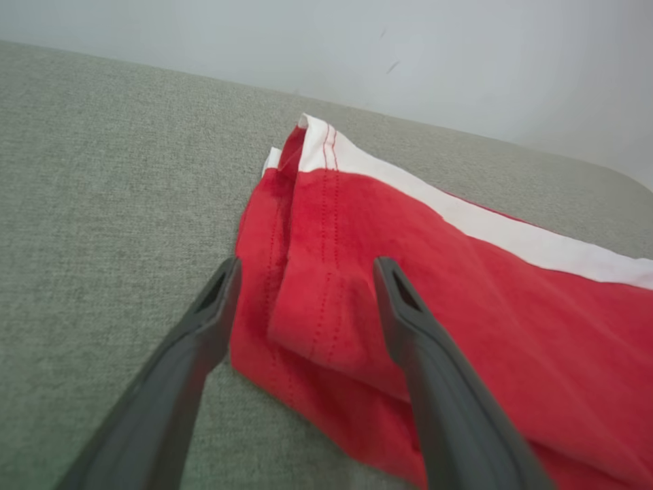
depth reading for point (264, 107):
9.3 in.
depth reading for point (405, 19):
15.8 in.
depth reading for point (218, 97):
8.9 in.
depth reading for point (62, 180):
4.9 in.
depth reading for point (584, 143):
26.7 in.
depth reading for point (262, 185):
6.4 in.
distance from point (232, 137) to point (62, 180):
3.7 in.
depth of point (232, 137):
7.6 in.
